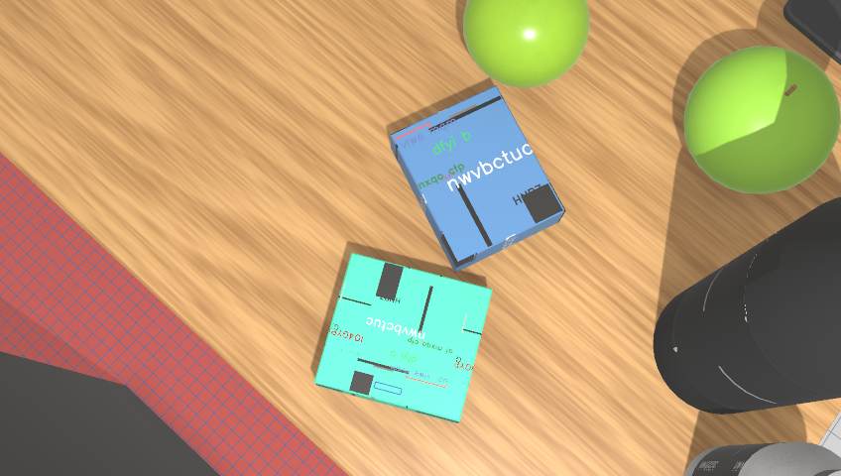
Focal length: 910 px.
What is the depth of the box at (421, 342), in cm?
49.8
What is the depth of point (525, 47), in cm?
51.0
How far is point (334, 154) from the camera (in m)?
0.556
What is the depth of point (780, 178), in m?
0.500
